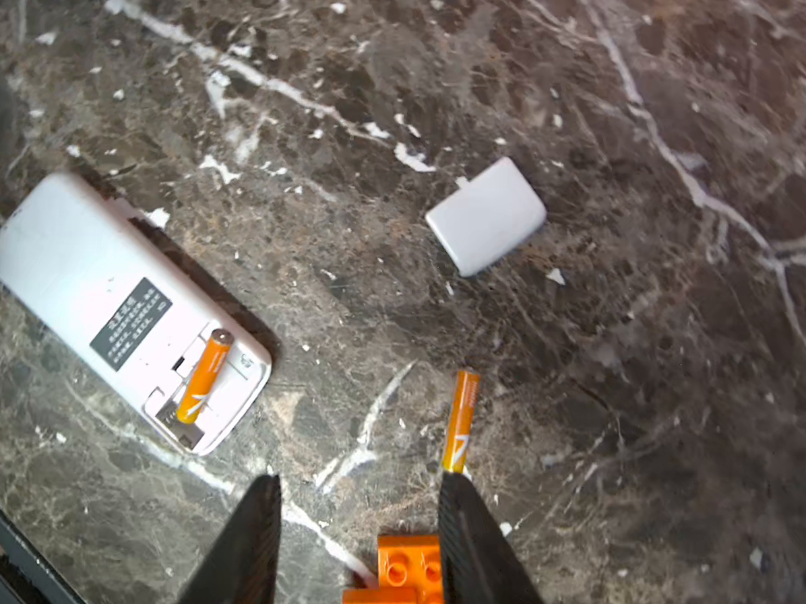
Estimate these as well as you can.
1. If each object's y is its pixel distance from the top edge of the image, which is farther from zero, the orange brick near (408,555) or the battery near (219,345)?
The orange brick
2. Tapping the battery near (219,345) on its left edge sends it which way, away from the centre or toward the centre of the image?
Toward the centre
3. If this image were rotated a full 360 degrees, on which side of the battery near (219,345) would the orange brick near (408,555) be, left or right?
Right
